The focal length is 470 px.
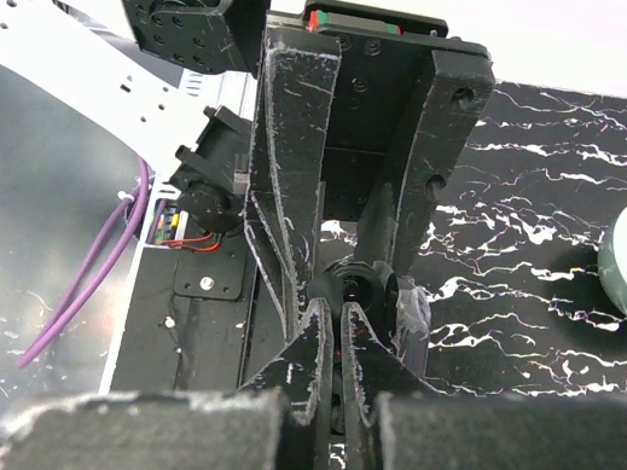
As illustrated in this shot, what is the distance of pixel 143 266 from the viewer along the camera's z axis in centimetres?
51.4

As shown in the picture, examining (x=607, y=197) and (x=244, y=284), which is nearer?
(x=244, y=284)

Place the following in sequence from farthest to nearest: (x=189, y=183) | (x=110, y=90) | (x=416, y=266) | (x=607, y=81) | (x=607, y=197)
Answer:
(x=607, y=81)
(x=607, y=197)
(x=416, y=266)
(x=189, y=183)
(x=110, y=90)

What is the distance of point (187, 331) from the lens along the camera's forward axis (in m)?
0.486

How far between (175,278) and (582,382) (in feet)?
1.473

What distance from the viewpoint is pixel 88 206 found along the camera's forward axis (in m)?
0.542

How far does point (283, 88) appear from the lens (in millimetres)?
145

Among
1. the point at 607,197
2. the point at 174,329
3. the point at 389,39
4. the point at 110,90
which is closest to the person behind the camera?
the point at 389,39

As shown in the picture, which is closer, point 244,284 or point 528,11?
point 244,284

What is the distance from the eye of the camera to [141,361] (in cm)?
47.1

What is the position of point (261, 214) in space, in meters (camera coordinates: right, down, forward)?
(-0.021, -0.008, 0.197)

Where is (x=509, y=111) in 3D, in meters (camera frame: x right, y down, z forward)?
(0.268, -0.169, 0.635)

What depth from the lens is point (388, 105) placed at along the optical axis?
0.171 meters

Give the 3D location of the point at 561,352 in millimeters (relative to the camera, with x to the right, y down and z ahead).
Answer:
(272, 129, 498)

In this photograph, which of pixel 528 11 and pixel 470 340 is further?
pixel 528 11

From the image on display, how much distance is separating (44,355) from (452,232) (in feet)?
1.484

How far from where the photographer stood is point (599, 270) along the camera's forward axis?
0.510 metres

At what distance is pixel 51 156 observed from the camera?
0.566 metres

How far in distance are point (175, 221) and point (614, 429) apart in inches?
21.44

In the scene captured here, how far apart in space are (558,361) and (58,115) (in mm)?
647

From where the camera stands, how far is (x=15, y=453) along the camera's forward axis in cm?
3.3

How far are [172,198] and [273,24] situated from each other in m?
0.433
